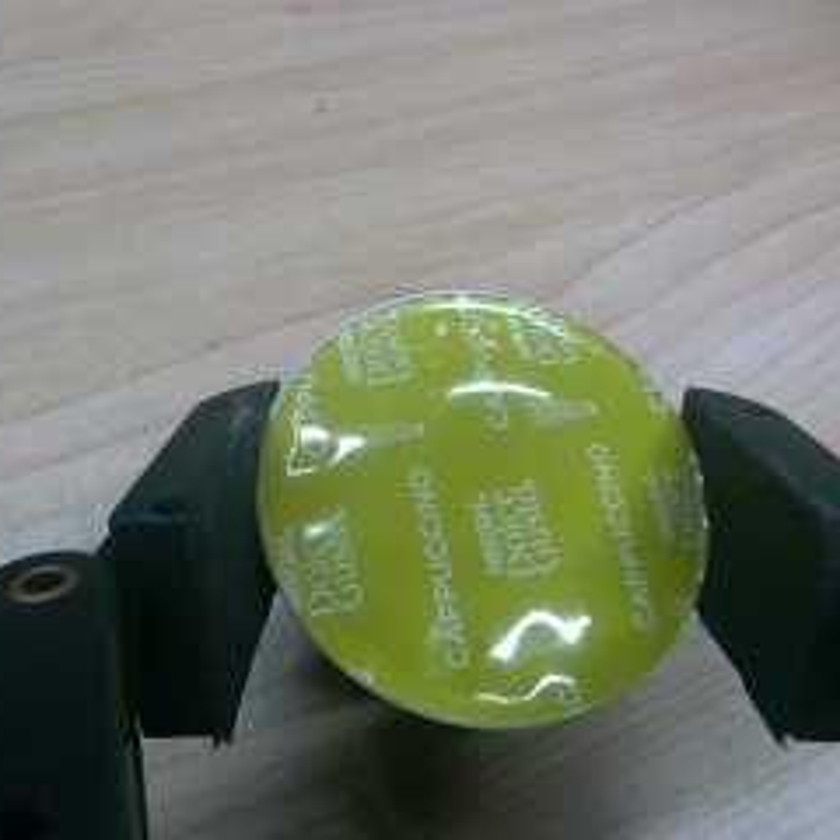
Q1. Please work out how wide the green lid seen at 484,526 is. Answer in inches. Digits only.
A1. 1.9

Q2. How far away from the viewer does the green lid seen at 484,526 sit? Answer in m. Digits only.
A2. 0.079

